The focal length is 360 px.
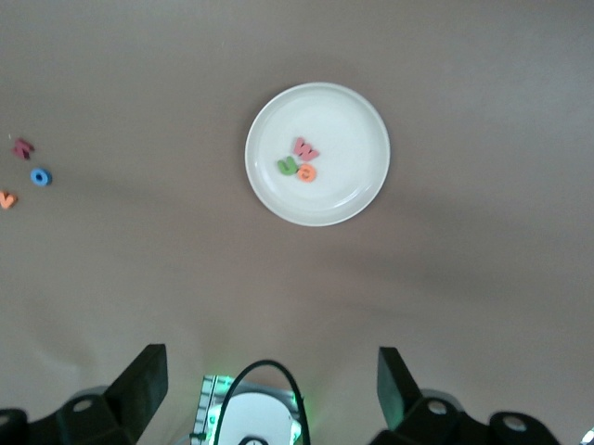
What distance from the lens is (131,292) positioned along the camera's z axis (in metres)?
0.61

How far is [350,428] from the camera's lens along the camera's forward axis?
2.350 feet

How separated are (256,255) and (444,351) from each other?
37.6cm

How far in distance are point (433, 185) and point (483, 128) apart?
3.97 inches

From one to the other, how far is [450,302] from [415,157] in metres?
0.26

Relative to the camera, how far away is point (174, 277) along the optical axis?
600 millimetres

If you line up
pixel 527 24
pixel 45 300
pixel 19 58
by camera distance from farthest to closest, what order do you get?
pixel 45 300, pixel 19 58, pixel 527 24

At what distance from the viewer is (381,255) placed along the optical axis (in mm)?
571

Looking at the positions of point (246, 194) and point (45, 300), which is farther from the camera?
point (45, 300)

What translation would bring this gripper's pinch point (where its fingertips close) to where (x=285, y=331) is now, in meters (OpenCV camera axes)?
(-0.014, 0.130, 0.468)

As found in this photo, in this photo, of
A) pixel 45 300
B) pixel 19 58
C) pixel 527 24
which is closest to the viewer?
pixel 527 24

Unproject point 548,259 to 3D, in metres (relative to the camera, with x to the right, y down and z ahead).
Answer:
(0.394, 0.056, 0.563)

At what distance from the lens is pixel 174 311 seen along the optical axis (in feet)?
2.05

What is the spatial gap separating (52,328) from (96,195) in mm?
289

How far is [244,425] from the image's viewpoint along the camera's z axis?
2.048 ft

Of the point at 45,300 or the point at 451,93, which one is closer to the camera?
the point at 451,93

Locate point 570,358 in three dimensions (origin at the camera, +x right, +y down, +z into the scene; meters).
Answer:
(0.482, 0.239, 0.633)

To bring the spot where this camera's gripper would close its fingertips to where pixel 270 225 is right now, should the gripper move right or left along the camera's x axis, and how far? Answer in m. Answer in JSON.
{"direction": "left", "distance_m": 0.034}

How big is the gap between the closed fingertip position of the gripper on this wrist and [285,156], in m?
0.38

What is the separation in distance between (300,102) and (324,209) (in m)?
0.16

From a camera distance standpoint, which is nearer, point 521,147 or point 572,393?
point 521,147

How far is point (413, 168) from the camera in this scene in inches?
20.41

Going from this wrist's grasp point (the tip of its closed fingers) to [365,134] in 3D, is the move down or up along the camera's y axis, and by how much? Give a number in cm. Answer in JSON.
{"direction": "up", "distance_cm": 18.3}

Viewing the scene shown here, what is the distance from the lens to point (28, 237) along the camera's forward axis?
580mm

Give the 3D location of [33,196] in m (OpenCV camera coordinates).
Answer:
(-0.412, -0.043, 0.552)

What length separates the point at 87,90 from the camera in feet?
1.61

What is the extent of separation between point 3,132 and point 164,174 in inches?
9.33
